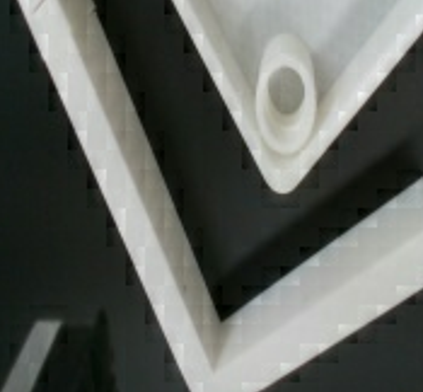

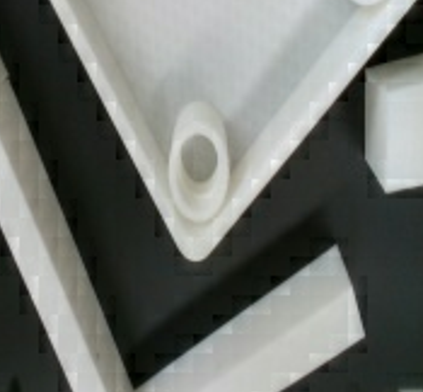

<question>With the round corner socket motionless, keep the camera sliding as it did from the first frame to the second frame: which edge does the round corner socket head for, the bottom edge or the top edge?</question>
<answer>The bottom edge.</answer>
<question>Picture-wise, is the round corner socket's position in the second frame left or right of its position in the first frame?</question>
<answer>Left.</answer>
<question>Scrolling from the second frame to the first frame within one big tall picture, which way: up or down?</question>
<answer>Down.</answer>
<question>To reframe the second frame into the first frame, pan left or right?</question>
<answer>Left.</answer>
